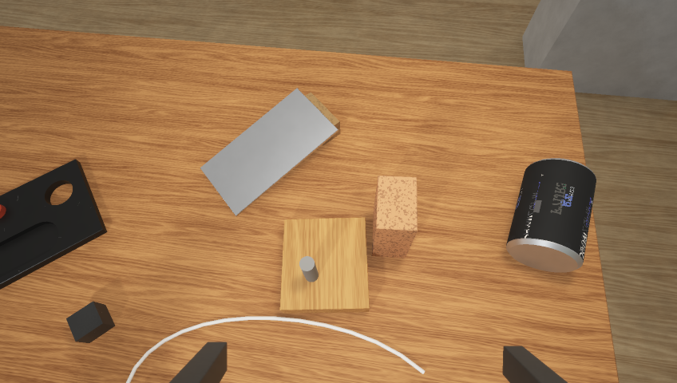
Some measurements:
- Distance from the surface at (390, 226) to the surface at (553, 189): 19cm
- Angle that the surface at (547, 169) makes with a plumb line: 51°
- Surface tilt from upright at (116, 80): 90°
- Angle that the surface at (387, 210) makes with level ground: 0°
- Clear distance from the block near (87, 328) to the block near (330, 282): 19cm
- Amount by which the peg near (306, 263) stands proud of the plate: 5cm
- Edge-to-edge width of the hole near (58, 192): 4cm
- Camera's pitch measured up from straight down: 25°
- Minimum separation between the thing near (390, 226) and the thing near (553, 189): 11cm
